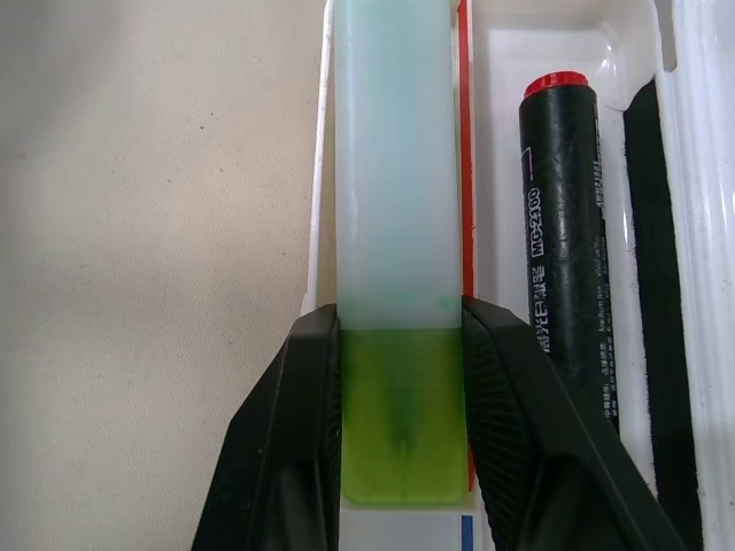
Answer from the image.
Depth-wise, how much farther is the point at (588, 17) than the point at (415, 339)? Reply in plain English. About 4.6 cm.
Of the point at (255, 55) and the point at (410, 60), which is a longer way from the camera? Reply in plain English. The point at (255, 55), it's more distant.
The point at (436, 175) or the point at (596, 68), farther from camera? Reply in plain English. The more distant is the point at (596, 68).
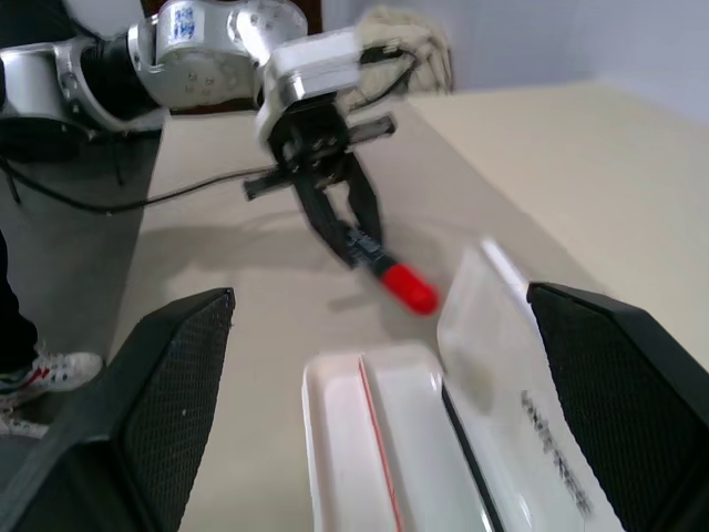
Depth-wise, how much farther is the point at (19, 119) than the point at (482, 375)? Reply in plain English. About 6.7 cm.
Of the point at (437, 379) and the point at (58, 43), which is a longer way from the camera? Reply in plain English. The point at (58, 43), it's more distant.
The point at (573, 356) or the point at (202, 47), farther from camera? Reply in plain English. The more distant is the point at (202, 47).
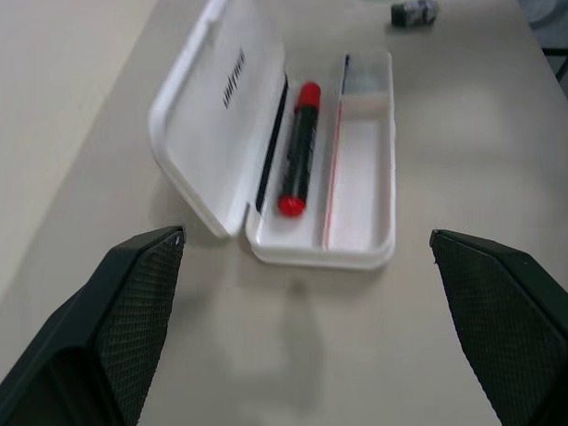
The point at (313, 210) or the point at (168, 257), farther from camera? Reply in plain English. The more distant is the point at (313, 210).
